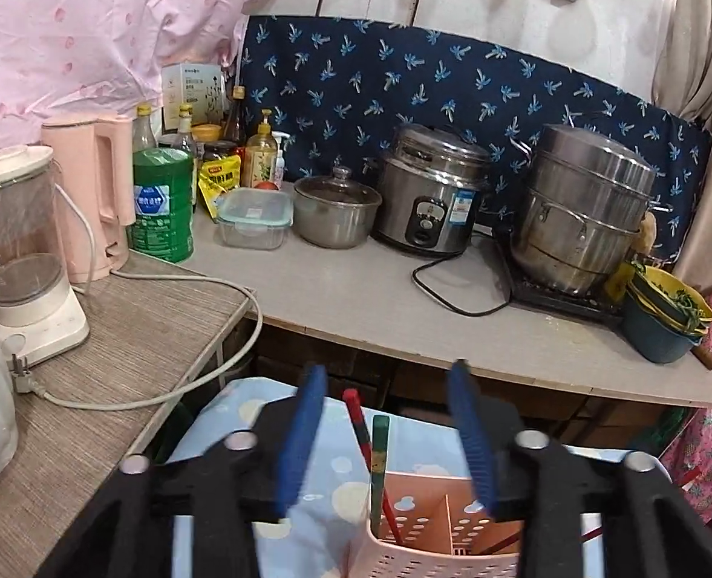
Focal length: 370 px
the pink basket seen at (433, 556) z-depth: 187 mm
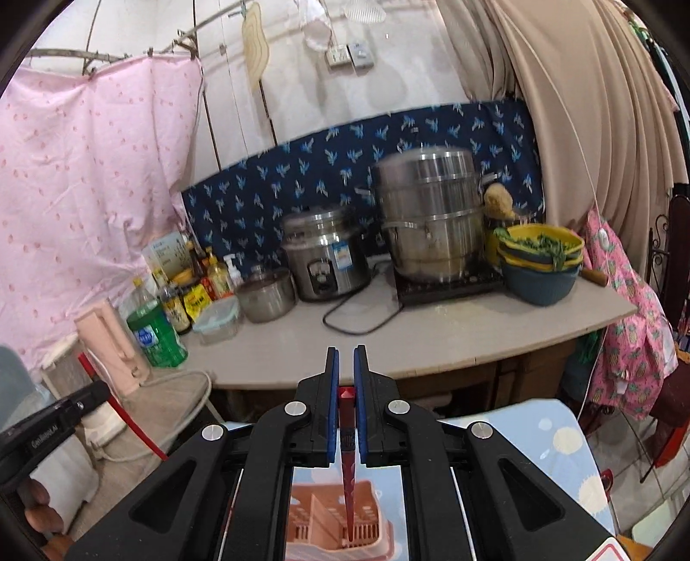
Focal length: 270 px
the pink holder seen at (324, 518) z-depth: 194 mm
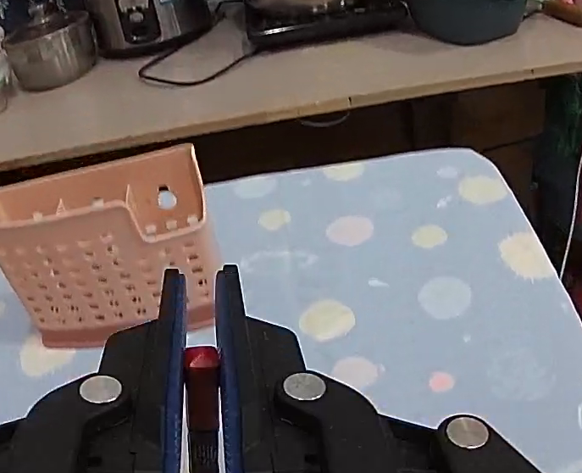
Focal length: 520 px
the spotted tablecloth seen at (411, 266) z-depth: 469 mm
